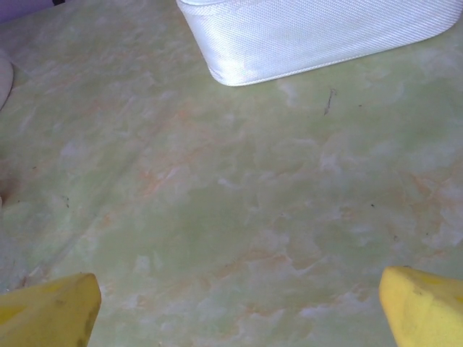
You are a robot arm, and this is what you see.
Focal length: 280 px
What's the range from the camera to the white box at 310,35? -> Roughly 21.4 centimetres.
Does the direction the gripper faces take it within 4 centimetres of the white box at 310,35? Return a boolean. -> False
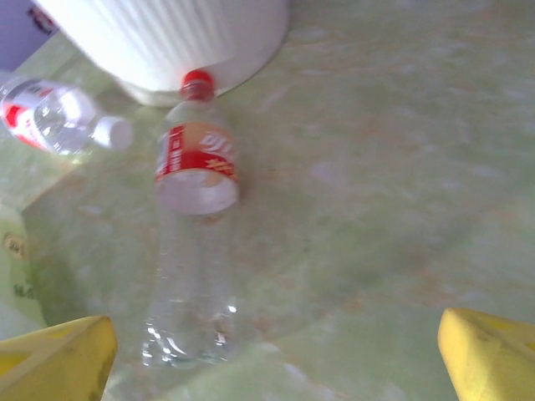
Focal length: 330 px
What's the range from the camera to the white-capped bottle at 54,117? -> Roughly 30.2 centimetres.
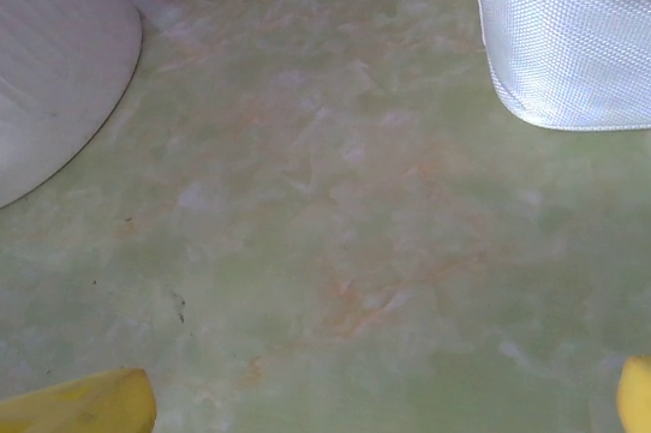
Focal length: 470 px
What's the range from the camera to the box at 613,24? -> Roughly 14.8 centimetres.
